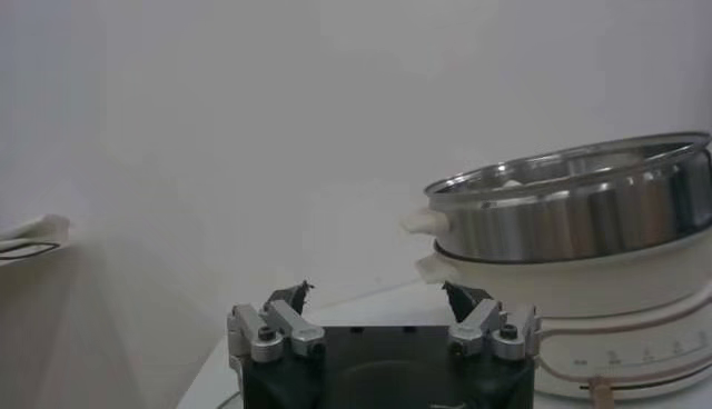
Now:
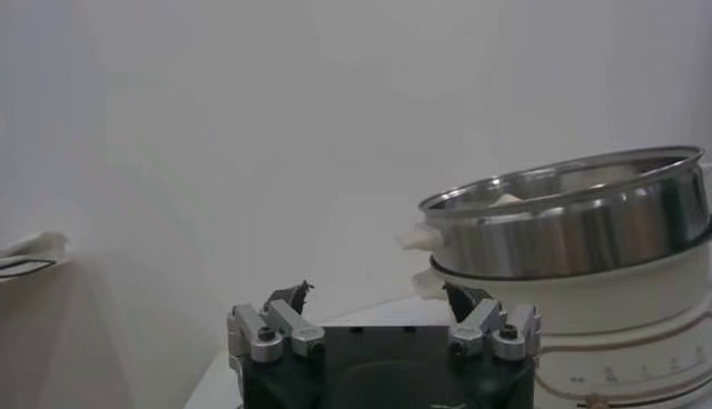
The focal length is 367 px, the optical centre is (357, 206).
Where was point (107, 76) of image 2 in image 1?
[108, 58]
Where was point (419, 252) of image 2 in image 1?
[423, 237]
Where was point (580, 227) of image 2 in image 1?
[585, 210]
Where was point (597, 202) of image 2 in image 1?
[604, 186]
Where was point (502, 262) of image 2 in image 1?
[506, 246]
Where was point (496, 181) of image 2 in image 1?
[502, 168]
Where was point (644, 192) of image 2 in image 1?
[652, 176]
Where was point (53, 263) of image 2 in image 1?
[57, 246]
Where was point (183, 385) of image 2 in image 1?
[186, 368]
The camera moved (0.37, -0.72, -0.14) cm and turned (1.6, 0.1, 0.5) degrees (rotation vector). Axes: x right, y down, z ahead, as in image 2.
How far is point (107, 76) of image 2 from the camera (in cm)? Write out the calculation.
In image 1: (108, 58)
Lens distortion: small
Without the rotation = (108, 58) rotated by (-1.6, -0.1, -0.5) degrees = (109, 72)
Disparity in y = 72 - 76 = -4 px, too small to triangulate
Estimated depth ~ 63.6 cm
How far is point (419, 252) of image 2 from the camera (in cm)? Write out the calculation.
In image 1: (423, 237)
Lens distortion: small
Without the rotation = (423, 237) rotated by (-1.6, -0.1, -0.5) degrees = (423, 247)
Disparity in y = 247 - 252 = -5 px, too small to triangulate
Estimated depth ~ 75.7 cm
